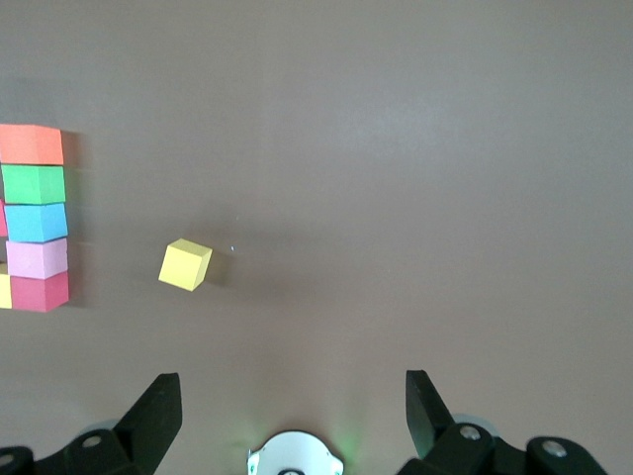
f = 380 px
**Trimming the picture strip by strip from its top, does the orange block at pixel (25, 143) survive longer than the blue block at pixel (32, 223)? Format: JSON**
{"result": "no"}

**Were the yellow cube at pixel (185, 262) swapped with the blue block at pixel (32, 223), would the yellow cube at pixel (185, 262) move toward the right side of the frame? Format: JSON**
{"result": "no"}

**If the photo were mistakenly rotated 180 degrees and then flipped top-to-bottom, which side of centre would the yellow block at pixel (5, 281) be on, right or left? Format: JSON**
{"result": "right"}

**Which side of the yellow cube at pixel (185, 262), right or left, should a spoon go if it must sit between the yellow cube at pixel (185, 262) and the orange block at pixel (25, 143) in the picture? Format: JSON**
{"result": "left"}

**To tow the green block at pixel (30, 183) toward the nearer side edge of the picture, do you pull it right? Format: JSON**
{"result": "no"}

